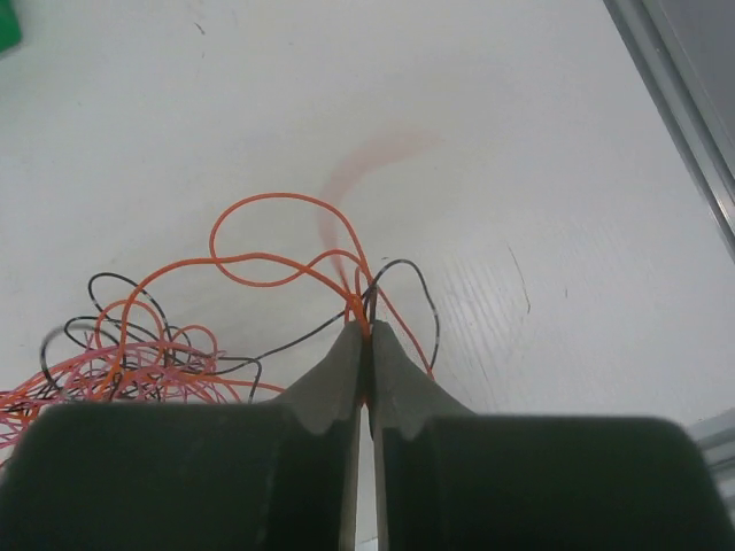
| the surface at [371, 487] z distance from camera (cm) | 31.5 |
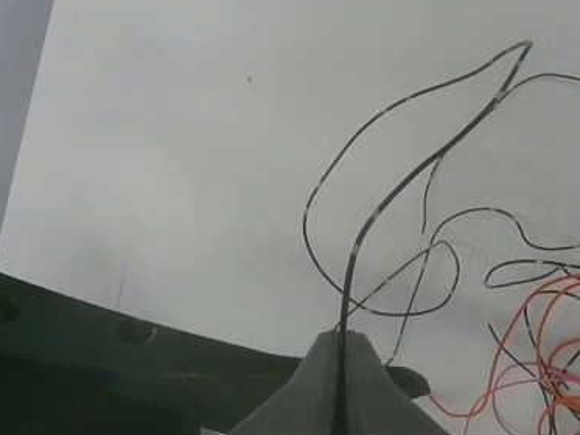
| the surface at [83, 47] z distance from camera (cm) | 63.0 |
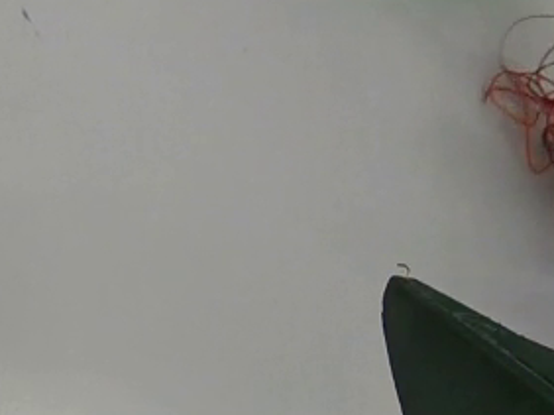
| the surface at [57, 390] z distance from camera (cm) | 32.0 |
